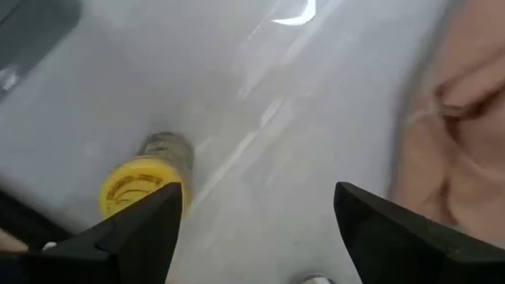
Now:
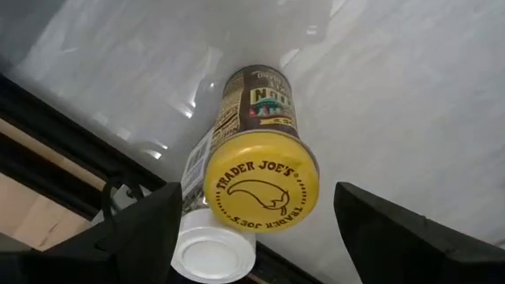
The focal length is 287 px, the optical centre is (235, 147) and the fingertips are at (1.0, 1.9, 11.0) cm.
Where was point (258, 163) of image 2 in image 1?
[135, 176]
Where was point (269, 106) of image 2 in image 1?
[157, 149]
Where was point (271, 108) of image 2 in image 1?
[159, 150]
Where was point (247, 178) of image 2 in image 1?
[127, 189]
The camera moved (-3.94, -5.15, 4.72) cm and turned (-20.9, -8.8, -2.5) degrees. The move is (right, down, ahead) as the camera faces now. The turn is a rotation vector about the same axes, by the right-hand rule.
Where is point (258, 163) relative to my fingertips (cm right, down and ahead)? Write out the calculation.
Match in image 1: (135, 176)
Lens distortion: small
With the camera's turn undone = (135, 176) rotated by (20.9, 8.8, 2.5) degrees = (181, 67)
Disparity in y = 67 - 163 = -96 px
Pixels from centre = 67 - 147 = -80 px
Depth = (focal length * move down - pixels from centre * move ahead) / disparity = (287 * (-5.15) - (-80) * 4.72) / (-96) = (-1478.05 - (-377.6)) / (-96) = -1100.45 / (-96) = 11.5 cm
Right of the camera = (x - centre x) * depth / focal length = (258 - 235) * 11.5 / 287 = 0.9 cm
Down from the camera = (y - centre y) * depth / focal length = (163 - 147) * 11.5 / 287 = 0.6 cm
Offset = (right, down, depth) - fingertips = (0.9, 0.6, 11.5) - (1.0, 1.9, 11.0) = (-0.1, -1.3, 0.5) cm
Between the fingers? maybe
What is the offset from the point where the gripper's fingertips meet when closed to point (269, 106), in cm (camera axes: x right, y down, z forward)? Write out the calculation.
Match in image 1: (157, 149)
Lens distortion: small
With the camera's turn undone = (157, 149) rotated by (20.9, 8.8, 2.5) degrees = (202, 38)
Disparity in y = 38 - 106 = -68 px
Pixels from centre = 38 - 147 = -109 px
Depth = (focal length * move down - pixels from centre * move ahead) / disparity = (287 * (-5.15) - (-109) * 4.72) / (-68) = (-1478.05 - (-514.48)) / (-68) = -963.57 / (-68) = 14.2 cm
Right of the camera = (x - centre x) * depth / focal length = (269 - 235) * 14.2 / 287 = 1.7 cm
Down from the camera = (y - centre y) * depth / focal length = (106 - 147) * 14.2 / 287 = -2.0 cm
Offset = (right, down, depth) - fingertips = (1.7, -2.0, 14.2) - (1.0, 1.9, 11.0) = (0.7, -3.9, 3.2) cm
Between the fingers? no
